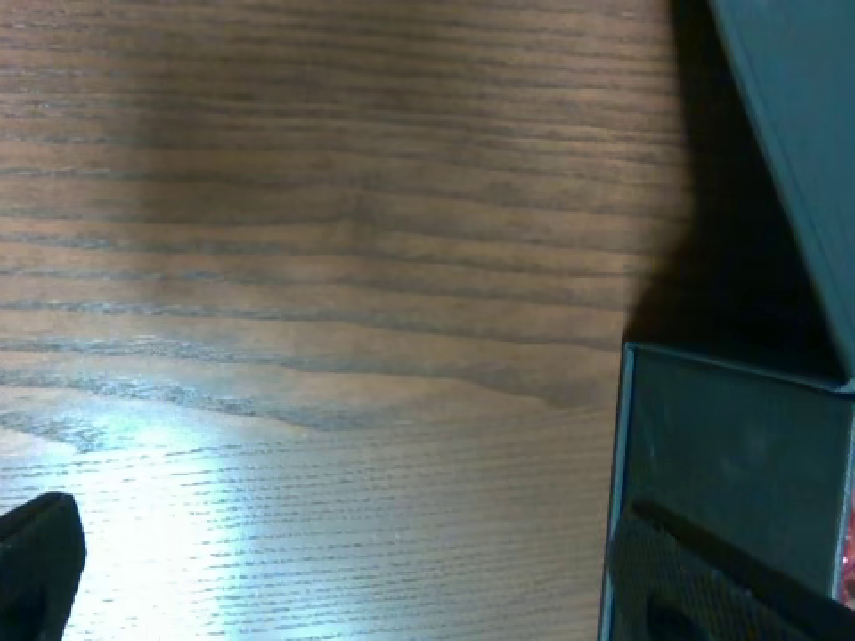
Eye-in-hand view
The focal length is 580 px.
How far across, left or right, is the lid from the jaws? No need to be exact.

140 millimetres right

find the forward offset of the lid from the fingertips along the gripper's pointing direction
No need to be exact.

Around 117 millimetres

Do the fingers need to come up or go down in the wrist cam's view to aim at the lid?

Up

